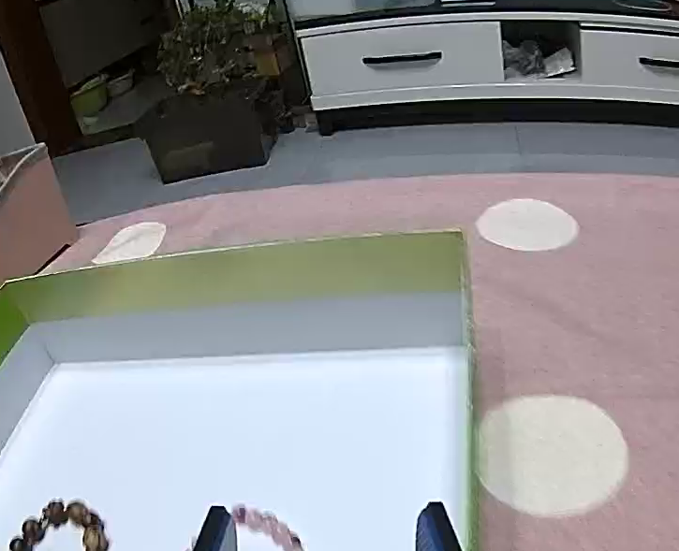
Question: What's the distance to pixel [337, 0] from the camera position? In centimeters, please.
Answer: 161.1

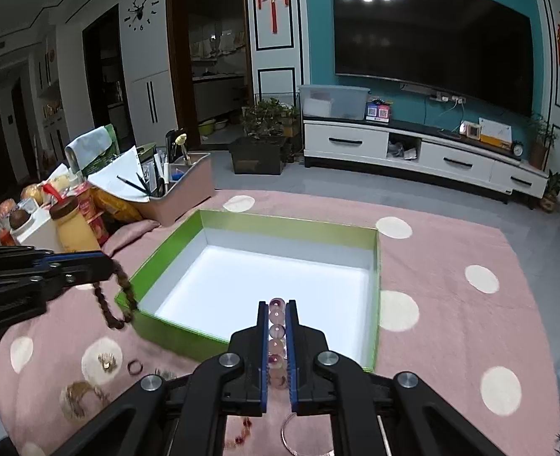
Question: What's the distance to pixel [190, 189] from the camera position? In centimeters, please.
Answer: 53.7

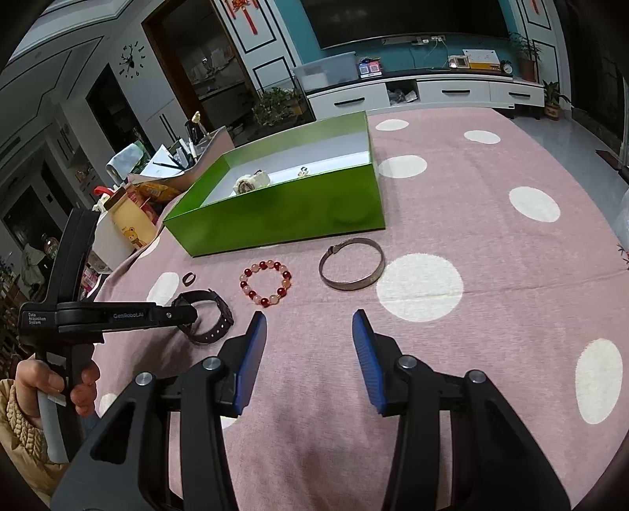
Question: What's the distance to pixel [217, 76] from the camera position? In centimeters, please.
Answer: 305.7

